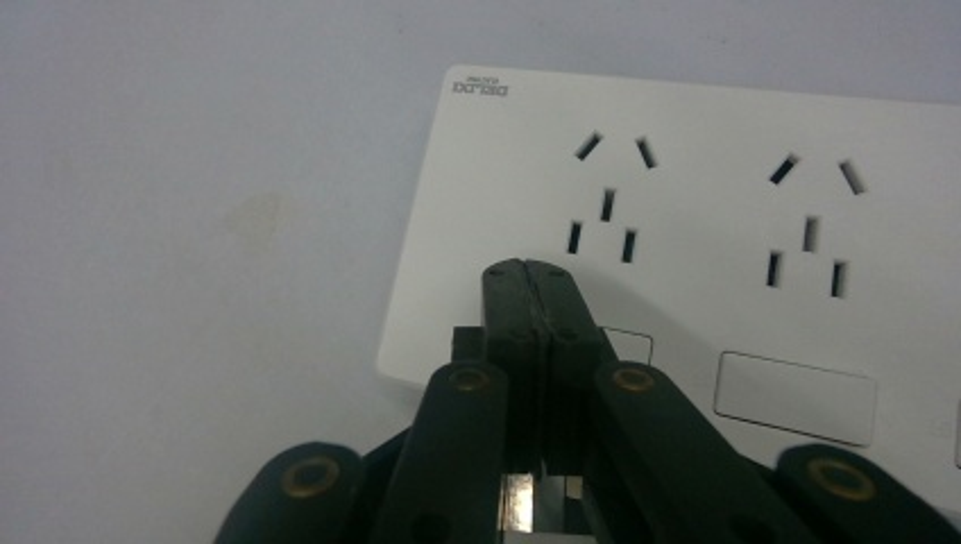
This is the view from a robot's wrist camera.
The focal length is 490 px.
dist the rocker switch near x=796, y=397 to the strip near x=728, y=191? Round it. approx. 5cm
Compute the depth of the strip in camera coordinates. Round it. approx. 11cm
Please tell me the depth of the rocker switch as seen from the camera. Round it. approx. 10cm
